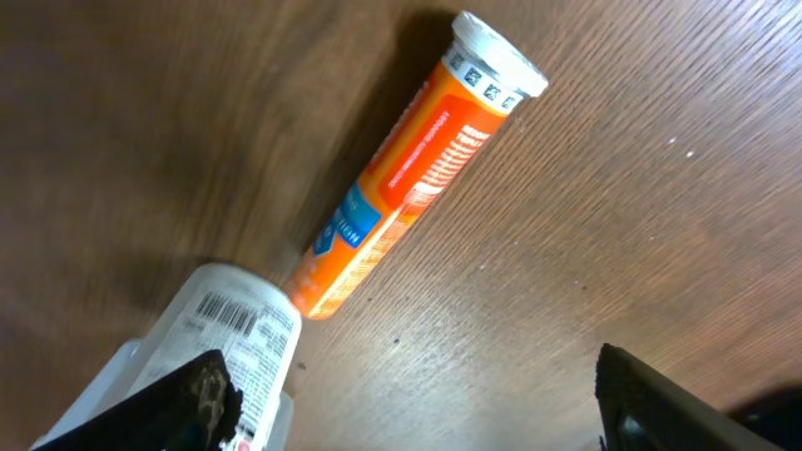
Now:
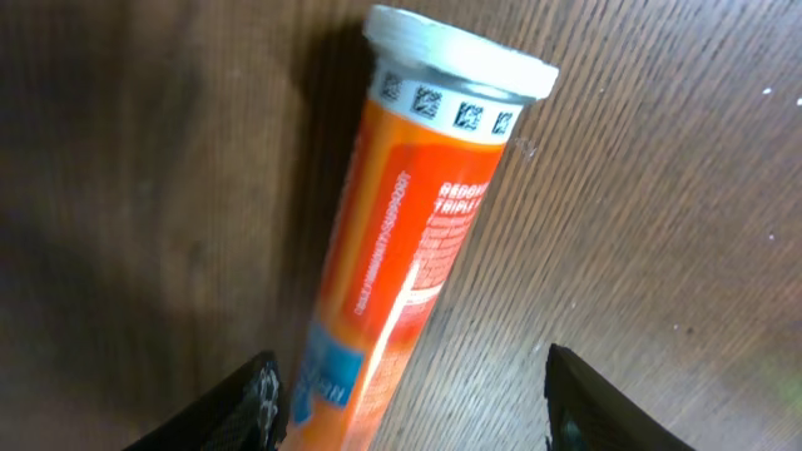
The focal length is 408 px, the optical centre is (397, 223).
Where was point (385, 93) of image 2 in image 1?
[452, 64]
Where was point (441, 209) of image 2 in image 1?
[459, 139]
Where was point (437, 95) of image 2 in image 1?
[479, 75]
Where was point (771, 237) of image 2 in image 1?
[651, 238]
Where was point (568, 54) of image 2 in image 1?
[563, 76]
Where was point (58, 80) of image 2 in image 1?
out of view
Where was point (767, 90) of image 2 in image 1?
[672, 140]
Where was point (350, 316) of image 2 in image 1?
[383, 188]
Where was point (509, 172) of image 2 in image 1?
[505, 137]
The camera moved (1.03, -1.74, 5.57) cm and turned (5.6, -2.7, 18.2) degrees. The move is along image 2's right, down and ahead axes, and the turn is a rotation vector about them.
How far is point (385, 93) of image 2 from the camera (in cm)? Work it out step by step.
In image 1: (452, 64)
Lens distortion: small
With the camera's turn undone = (452, 64) rotated by (-5.6, 2.7, -18.2) degrees = (424, 95)
Disparity in x = 424 − 385 = 39 px
Pixels from centre = 424 − 397 = 27 px
Depth = (focal length × move right − pixels from centre × move ahead) / disparity = (408 × 1.03 − 27 × 5.57) / 39 = (420.24 − 150.39) / 39 = 269.85 / 39 = 6.9 cm
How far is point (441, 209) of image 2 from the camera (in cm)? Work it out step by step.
In image 1: (459, 139)
Lens distortion: small
With the camera's turn undone = (459, 139) rotated by (-5.6, 2.7, -18.2) degrees = (454, 161)
Disparity in y = 161 − 209 = -48 px
Pixels from centre = 161 − 223 = -62 px
Depth = (focal length × move down − pixels from centre × move ahead) / disparity = (408 × (-1.74) − (-62) × 5.57) / (-48) = (-709.92 − (-345.34)) / (-48) = -364.58 / (-48) = 7.6 cm
